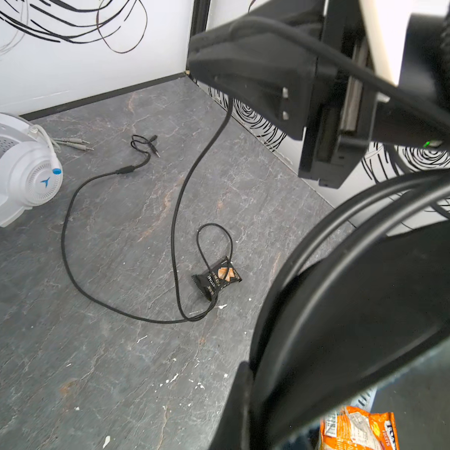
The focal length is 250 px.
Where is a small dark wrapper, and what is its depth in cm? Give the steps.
Pixel: (211, 285)
Opposite edges: (200, 289), (233, 267)
Apparent span = sqrt((233 - 200)**2 + (289 - 267)**2) = 40 px
True span ~ 7.3 cm
Distance from the camera = focal length * true span / apparent span = 250 * 7.3 / 40 = 45.6 cm
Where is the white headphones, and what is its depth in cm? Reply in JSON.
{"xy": [3, 136], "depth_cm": 38.5}
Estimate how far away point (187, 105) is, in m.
0.691
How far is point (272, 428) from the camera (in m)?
0.062
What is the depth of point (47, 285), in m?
0.376
